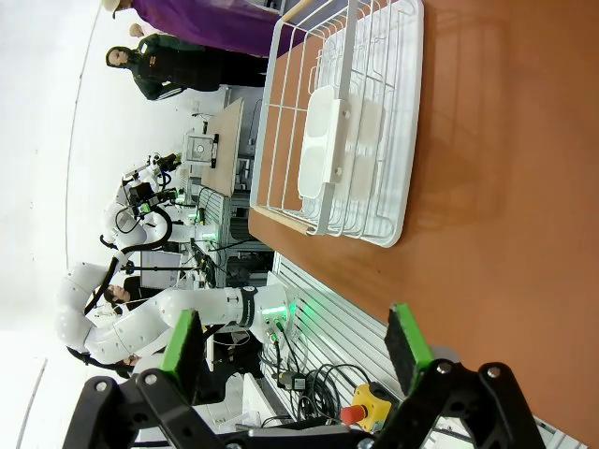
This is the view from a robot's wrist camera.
Prompt: how far is pixel (386, 361) from pixel (247, 414) in real life
Report lengths in inches. Number only.
Response: 33.7

Prompt: Is pixel (254, 369) in excess of 200 inches from the lens? Reply YES or NO.
Response: NO

Prompt: Pixel (525, 333) to pixel (216, 310), how far in inches? Number only.
Response: 31.8

Prompt: Compare the depth of pixel (386, 361) and pixel (416, 413); which is closer to the camera?
Response: pixel (416, 413)

